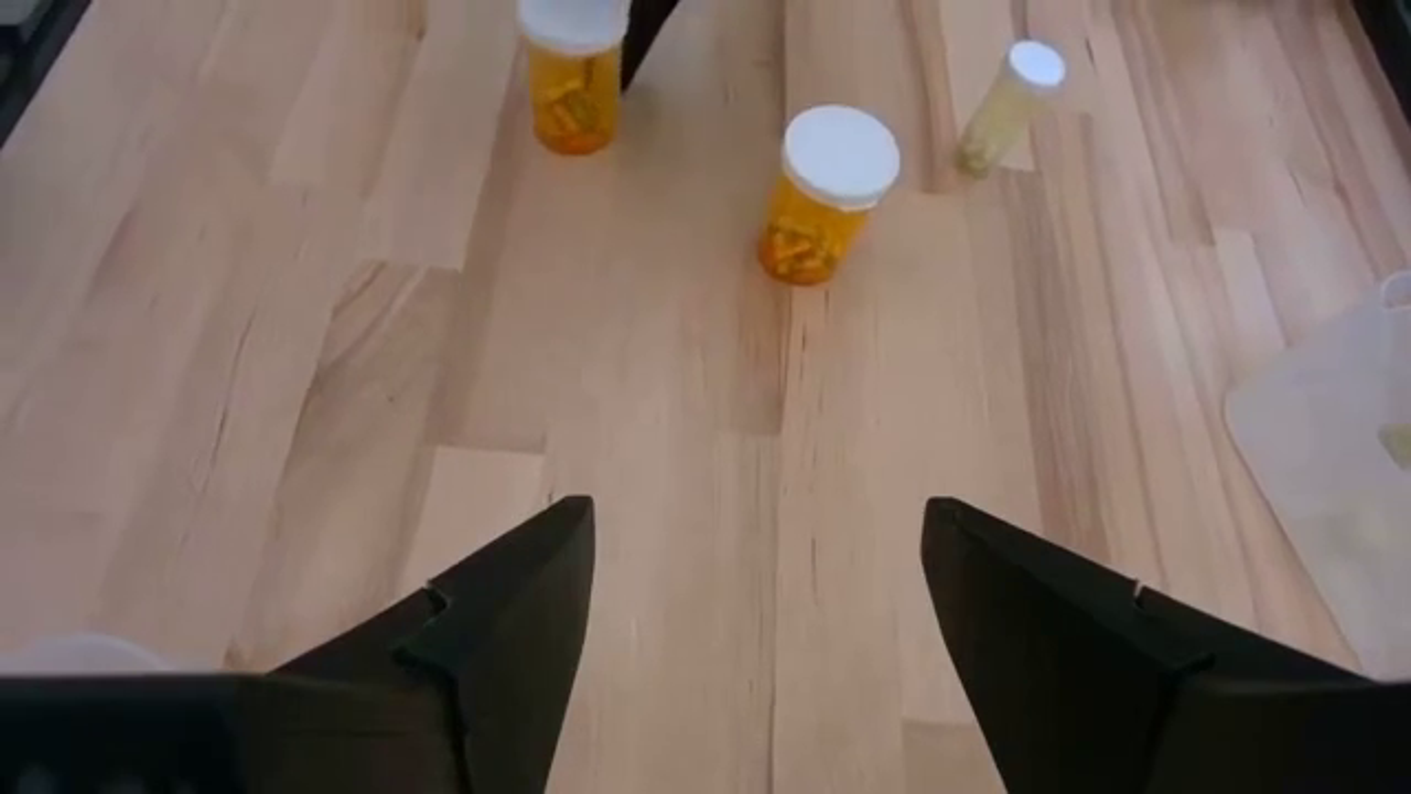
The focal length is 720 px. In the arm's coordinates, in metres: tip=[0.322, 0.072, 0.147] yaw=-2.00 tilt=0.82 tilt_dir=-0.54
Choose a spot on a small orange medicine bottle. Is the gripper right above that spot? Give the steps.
Small orange medicine bottle: at (841, 144)
Going straight down, the gripper lands at: (677, 654)
Gap right in the picture ≈ 0.054 m
Gap up in the picture ≈ 0.179 m
Picture right, in the arm's axes = (cos(yaw), sin(yaw)) = (cos(-2.00), sin(-2.00)) = (-0.416, -0.909)
Picture up, in the arm's axes = (-sin(yaw), cos(yaw)) = (0.909, -0.416)
Move = gap right · picture right + gap up · picture up = 0.054 · (-0.416, -0.909) + 0.179 · (0.909, -0.416) = (0.140, -0.124) m
Goal = tip + move = (0.322, 0.072) + (0.140, -0.124) = (0.462, -0.052) m
Distance to move = √(0.140² + (-0.124)²) = 0.187 m
Lined up (within 0.02 m)? 0.187 ≥ 0.02, so no
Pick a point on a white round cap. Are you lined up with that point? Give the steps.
White round cap: at (1037, 62)
Going straight down, the gripper lands at: (677, 654)
Gap right in the picture ≈ 0.151 m
Gap up in the picture ≈ 0.244 m
Picture right, in the arm's axes = (cos(yaw), sin(yaw)) = (cos(-2.00), sin(-2.00)) = (-0.416, -0.909)
Picture up, in the arm's axes = (-sin(yaw), cos(yaw)) = (0.909, -0.416)
Move = gap right · picture right + gap up · picture up = 0.151 · (-0.416, -0.909) + 0.244 · (0.909, -0.416) = (0.159, -0.239) m
Goal = tip + move = (0.322, 0.072) + (0.159, -0.239) = (0.481, -0.167) m
Distance to move = √(0.159² + (-0.239)²) = 0.287 m
Lined up (within 0.02 m)? 0.287 ≥ 0.02, so no
